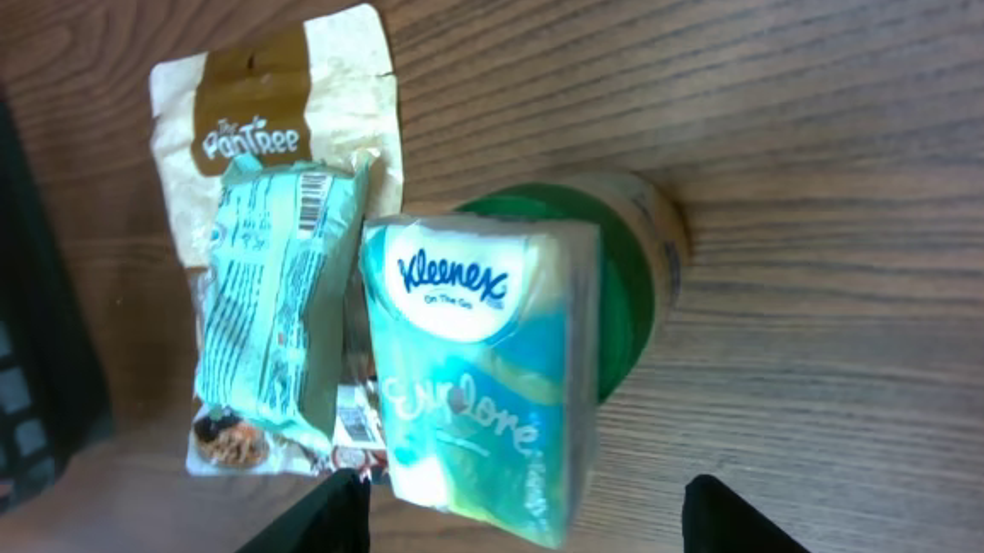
<question>Does the small teal pack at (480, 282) have a width above 3.2 cm?
(A) No (B) Yes</question>
<answer>(B) Yes</answer>
<question>To reach the green-lidded plastic jar, which vertical direction in the picture must the small teal pack travel?
(A) up (B) down</question>
<answer>(A) up</answer>
